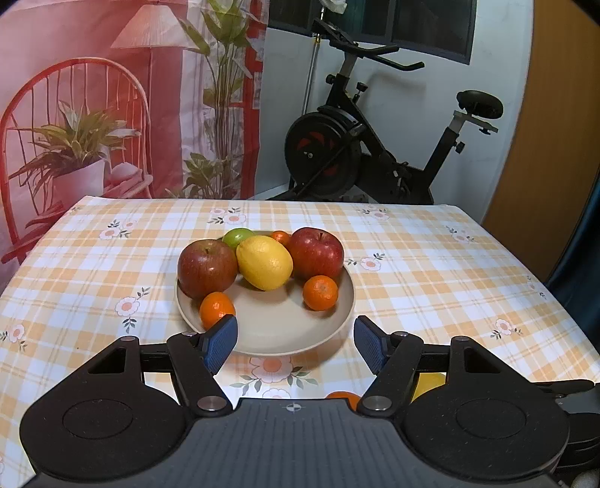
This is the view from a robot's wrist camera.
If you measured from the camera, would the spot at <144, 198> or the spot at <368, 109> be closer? spot at <144, 198>
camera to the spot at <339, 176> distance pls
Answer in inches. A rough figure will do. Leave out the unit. 54
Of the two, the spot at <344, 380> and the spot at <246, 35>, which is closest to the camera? spot at <344, 380>
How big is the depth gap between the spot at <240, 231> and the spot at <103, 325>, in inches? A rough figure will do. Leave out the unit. 3
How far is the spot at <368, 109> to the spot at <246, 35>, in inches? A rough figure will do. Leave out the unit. 35
